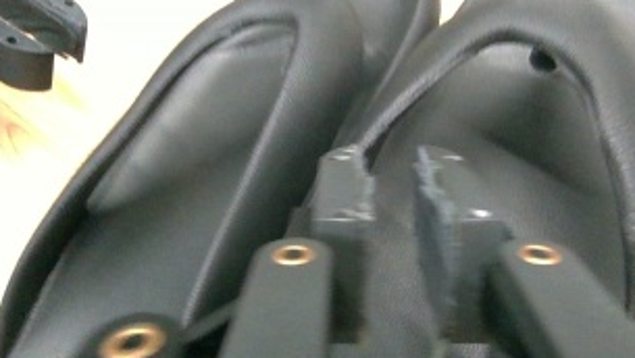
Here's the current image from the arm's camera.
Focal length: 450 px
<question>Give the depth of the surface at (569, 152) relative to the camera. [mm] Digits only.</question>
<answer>143</answer>
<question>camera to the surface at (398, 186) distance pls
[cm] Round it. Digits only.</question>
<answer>16</answer>
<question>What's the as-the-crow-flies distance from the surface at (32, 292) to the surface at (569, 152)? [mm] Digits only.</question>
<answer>205</answer>
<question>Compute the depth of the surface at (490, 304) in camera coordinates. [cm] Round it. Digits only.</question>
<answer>7</answer>
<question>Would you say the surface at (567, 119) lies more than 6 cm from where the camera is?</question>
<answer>yes</answer>
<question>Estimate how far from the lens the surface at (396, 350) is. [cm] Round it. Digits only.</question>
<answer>12</answer>
